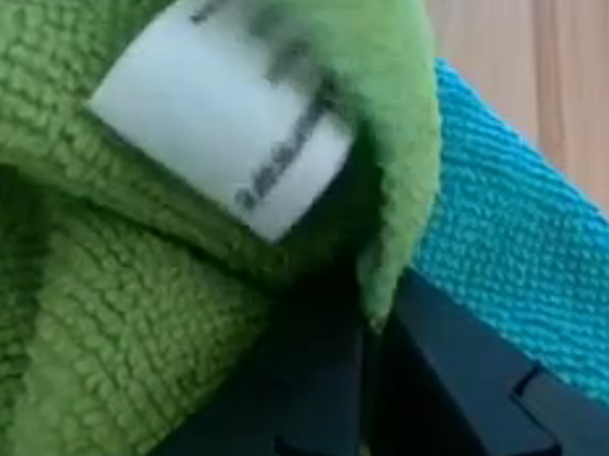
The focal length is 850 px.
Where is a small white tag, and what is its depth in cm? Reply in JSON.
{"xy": [208, 98], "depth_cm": 8.5}
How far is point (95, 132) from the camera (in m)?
0.088
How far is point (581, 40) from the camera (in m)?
0.138
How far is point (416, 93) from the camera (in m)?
0.088
